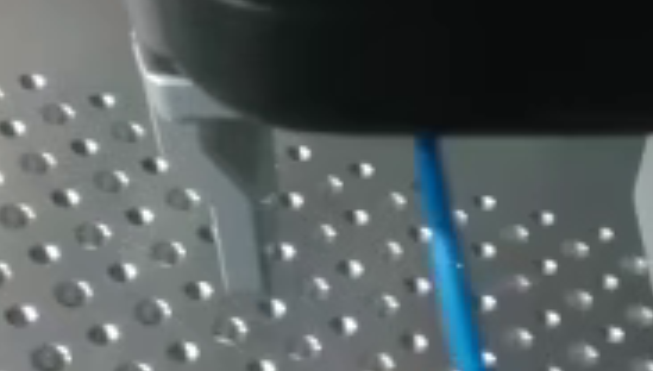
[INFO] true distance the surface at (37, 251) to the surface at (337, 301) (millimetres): 80
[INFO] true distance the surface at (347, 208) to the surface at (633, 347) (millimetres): 93
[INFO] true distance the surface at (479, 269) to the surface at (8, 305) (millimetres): 131
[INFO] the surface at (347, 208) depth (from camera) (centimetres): 32.0
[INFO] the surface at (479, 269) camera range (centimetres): 31.7
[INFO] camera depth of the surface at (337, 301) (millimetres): 296
